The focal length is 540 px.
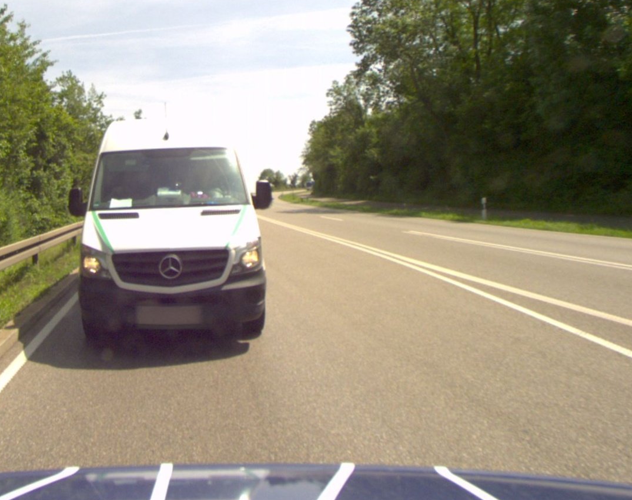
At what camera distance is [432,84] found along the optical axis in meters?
44.9

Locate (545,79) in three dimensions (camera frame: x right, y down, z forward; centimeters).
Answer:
(1128, -905, 3165)

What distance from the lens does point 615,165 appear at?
34.3m

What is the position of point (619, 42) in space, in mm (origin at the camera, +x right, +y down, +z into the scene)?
(11978, -8780, 25933)

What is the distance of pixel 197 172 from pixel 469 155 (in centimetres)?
3865

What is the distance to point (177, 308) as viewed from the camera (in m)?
4.95

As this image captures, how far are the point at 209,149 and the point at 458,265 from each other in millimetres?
7426

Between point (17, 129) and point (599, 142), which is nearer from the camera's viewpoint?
point (17, 129)

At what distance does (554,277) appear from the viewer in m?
10.8

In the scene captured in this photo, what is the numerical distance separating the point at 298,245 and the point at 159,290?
1105 centimetres

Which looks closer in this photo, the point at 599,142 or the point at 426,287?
the point at 426,287

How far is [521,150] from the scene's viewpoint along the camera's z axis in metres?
36.5

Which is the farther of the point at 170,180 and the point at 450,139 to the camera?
the point at 450,139

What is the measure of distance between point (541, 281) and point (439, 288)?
2.00 metres

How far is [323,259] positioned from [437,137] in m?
37.5

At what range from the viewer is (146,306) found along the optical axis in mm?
4898

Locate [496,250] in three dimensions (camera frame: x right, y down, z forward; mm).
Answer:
(4096, -79, 15010)

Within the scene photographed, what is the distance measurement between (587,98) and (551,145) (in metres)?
6.10

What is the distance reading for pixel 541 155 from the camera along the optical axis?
111 feet

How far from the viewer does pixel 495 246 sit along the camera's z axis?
15.9m

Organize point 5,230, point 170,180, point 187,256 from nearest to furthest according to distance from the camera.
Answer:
point 187,256
point 170,180
point 5,230

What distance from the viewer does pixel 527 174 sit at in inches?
1385

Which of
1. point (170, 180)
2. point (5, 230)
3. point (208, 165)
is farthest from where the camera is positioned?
point (5, 230)
